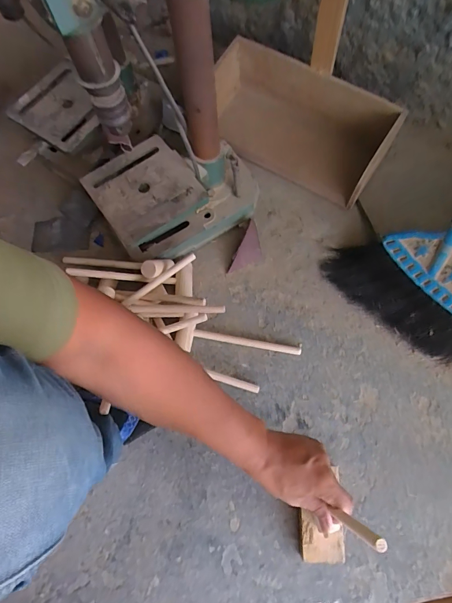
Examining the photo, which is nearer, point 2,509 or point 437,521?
point 2,509

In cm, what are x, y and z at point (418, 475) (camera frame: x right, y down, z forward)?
(28.9, 26.1, 53.7)

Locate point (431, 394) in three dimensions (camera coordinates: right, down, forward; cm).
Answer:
(33.2, 15.0, 57.7)

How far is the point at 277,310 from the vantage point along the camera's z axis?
0.634m

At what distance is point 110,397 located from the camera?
34.9 cm

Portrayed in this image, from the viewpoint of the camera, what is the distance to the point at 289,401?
1.906ft

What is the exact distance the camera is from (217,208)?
0.648 metres

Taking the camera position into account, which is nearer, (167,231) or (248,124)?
(167,231)

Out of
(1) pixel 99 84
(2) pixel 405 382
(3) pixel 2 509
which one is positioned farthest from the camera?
(2) pixel 405 382

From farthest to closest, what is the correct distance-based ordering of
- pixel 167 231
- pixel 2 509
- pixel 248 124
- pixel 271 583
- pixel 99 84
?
pixel 248 124 > pixel 167 231 > pixel 271 583 > pixel 99 84 > pixel 2 509

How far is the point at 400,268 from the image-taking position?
1.928 ft

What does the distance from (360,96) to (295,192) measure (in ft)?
0.628

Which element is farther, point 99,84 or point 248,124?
point 248,124

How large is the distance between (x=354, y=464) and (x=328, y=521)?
13.1 centimetres

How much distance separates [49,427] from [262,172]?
2.156 feet

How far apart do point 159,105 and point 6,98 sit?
42.0 cm

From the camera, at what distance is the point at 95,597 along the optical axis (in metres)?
0.502

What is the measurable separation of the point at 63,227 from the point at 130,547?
567mm

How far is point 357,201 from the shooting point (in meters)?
0.646

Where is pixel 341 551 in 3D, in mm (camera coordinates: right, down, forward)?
(158, 341, 488)

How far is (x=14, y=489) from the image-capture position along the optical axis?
0.143 m

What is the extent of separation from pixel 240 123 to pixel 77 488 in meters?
0.720

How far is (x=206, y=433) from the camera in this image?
0.389 metres
